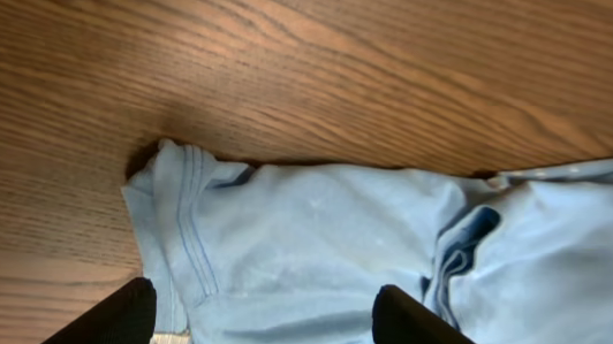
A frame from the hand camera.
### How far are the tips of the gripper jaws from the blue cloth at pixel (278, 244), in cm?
14.0 cm away.

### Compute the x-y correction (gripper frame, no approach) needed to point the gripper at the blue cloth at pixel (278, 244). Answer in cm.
Move 0.7 cm right and 7.4 cm down.

